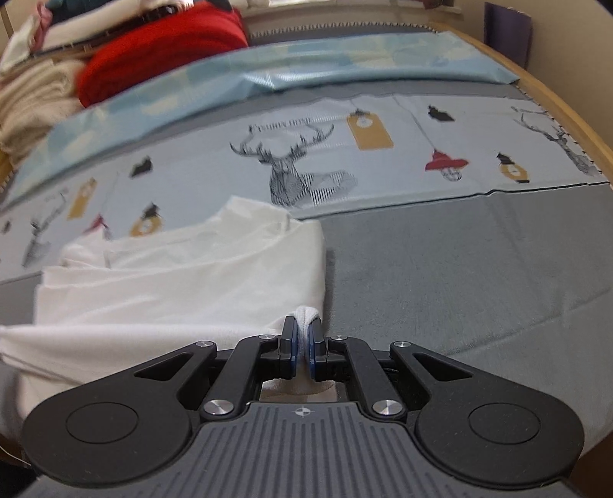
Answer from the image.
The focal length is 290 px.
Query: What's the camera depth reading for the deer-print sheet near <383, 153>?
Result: Around 41.6 cm.
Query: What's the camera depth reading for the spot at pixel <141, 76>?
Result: Around 62.4 cm.
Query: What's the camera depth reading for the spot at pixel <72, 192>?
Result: Around 51.7 cm.
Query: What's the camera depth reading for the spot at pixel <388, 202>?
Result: Around 35.8 cm.
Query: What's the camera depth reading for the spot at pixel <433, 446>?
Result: Around 4.2 cm.
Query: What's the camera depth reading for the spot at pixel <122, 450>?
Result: Around 3.8 cm.
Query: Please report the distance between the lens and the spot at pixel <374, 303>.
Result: Roughly 28.4 cm.
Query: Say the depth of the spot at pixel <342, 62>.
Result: 63.3 cm.
